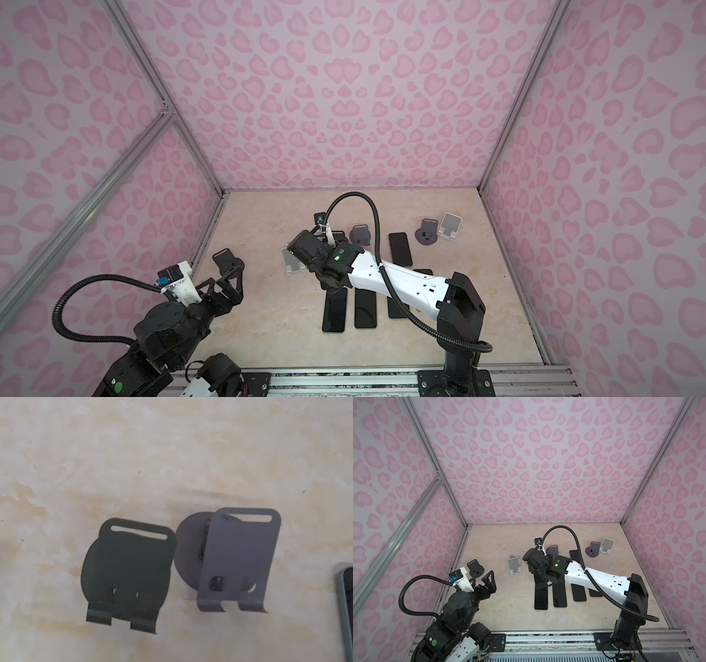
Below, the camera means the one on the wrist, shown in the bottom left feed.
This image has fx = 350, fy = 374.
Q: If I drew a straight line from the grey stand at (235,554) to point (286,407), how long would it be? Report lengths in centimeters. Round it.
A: Straight line: 23 centimeters.
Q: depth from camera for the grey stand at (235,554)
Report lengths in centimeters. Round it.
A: I'd estimate 31 centimeters.
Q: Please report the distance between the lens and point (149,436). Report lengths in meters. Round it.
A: Point (149,436) sits about 0.41 meters away.
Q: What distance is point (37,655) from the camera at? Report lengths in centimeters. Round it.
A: Point (37,655) sits about 28 centimeters away.
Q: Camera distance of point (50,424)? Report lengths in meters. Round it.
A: Somewhere near 0.39 meters.
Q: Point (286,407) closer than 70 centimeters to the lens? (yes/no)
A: Yes.
